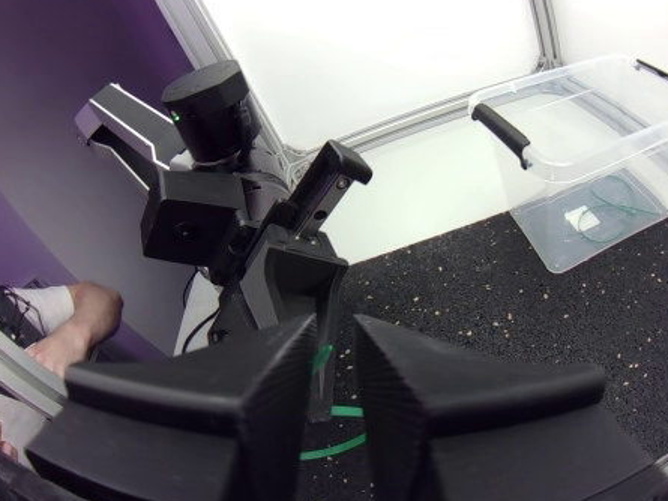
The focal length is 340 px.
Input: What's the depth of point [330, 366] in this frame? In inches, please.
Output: Approximately 6.1 inches
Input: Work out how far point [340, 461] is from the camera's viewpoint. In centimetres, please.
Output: Approximately 30.9 centimetres
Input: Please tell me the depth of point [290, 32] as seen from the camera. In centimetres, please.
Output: Approximately 59.8 centimetres
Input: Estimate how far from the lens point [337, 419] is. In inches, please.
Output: Approximately 13.6 inches
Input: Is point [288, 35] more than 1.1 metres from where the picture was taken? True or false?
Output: False
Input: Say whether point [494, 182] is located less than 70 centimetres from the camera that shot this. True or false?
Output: True
